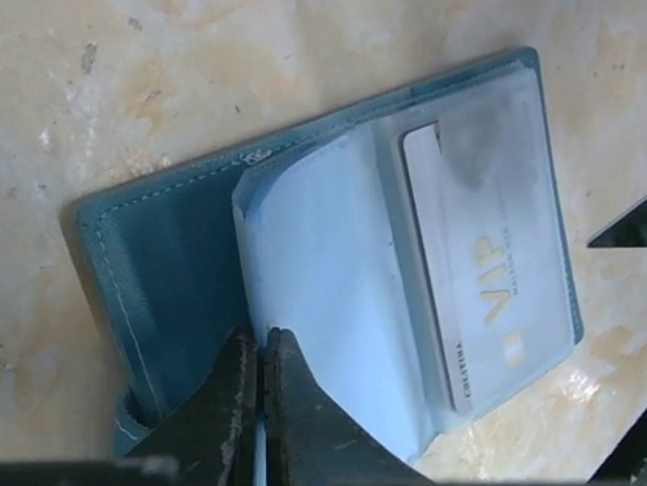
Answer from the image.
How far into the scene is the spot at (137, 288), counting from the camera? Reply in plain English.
Relative to the camera, the spot at (137, 288) sits at a depth of 14.4 centimeters.

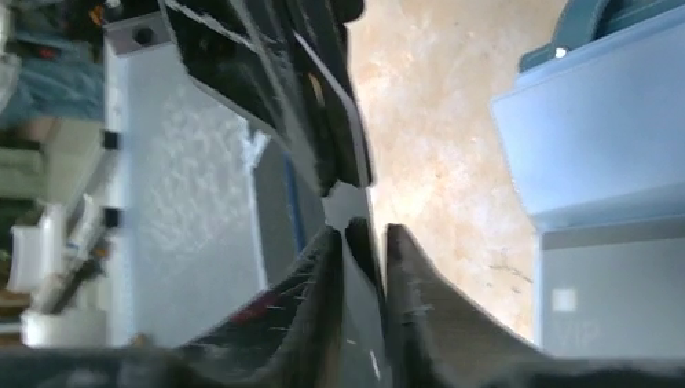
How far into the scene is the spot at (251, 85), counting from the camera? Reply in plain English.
Relative to the camera, the spot at (251, 85) sits at a depth of 16.0 centimeters.

